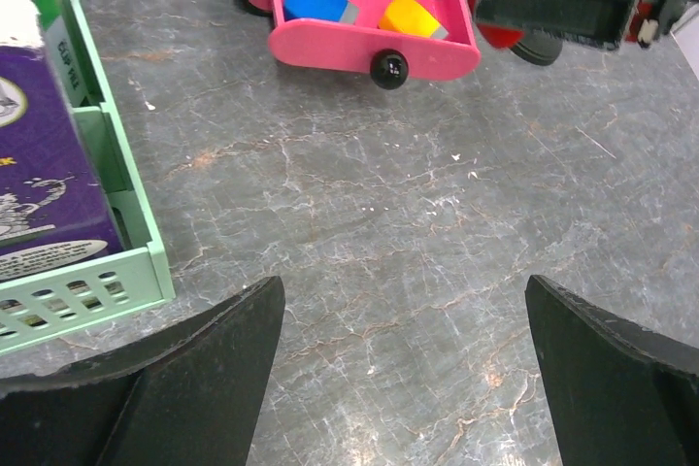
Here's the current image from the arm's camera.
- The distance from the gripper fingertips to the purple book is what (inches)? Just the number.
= 5.4
